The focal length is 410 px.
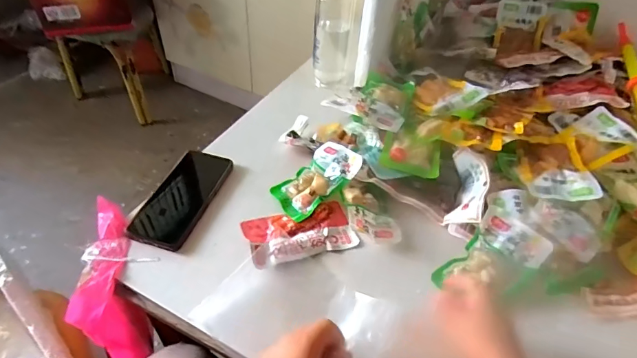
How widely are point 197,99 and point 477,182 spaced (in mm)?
1355

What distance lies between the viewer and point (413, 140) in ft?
1.902

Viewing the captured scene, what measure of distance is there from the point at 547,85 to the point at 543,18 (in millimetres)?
150

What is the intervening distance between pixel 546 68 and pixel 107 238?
2.338 ft

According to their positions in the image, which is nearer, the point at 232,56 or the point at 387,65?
the point at 387,65

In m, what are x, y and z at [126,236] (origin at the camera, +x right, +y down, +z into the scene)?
(-0.237, 0.071, 0.503)

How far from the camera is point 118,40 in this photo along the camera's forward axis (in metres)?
1.270

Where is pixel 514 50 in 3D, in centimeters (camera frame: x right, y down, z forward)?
(34.7, -22.7, 71.9)

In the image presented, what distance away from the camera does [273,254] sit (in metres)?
0.486

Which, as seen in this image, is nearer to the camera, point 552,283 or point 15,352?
point 552,283

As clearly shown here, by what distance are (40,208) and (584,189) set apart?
4.677 feet

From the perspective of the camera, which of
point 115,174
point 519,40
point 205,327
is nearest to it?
point 205,327

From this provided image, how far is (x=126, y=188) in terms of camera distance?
47.51 inches

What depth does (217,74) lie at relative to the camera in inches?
54.94

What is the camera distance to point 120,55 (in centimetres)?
125.1

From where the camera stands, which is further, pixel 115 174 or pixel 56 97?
pixel 56 97

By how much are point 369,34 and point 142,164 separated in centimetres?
93.8

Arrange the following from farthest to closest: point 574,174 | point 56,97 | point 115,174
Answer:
point 56,97, point 115,174, point 574,174

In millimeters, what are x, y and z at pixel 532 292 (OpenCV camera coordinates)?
(242, 129, 460)

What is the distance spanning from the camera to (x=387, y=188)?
1.787ft

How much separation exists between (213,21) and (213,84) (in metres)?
0.217

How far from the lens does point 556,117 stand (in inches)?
24.31

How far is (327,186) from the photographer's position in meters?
0.549
